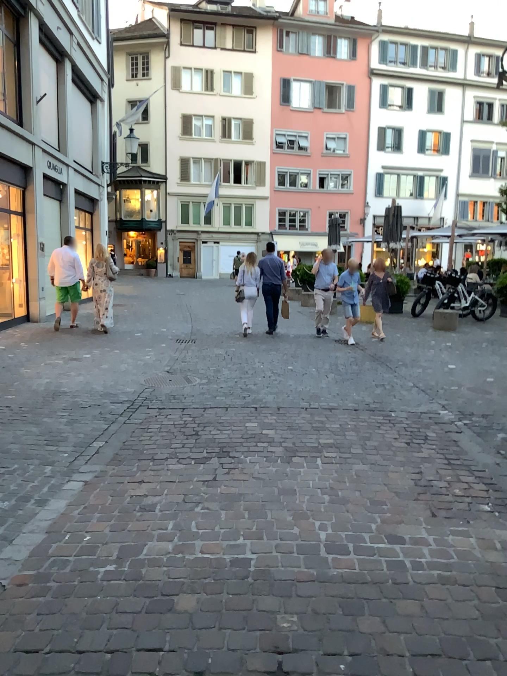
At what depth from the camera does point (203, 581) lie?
2344 mm

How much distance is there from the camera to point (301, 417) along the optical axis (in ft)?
16.0

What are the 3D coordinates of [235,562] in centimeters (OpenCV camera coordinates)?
(-8, 103, 248)

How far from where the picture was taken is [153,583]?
91.9 inches

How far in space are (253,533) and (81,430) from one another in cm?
223

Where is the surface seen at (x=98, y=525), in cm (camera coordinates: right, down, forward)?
(-80, 101, 288)

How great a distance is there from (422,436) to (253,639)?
9.18 ft

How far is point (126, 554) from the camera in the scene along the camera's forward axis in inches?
102

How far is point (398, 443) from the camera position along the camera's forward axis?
4219mm

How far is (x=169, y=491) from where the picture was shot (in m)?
3.31

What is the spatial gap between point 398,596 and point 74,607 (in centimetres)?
129

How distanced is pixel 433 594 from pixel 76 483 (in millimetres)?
2177

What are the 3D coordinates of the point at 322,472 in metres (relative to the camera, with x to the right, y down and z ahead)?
(0.45, 0.92, 3.59)

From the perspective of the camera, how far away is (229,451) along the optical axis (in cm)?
403

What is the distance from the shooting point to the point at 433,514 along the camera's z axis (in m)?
2.98

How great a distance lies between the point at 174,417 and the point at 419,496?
2.37 meters

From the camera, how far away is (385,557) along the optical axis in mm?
2533
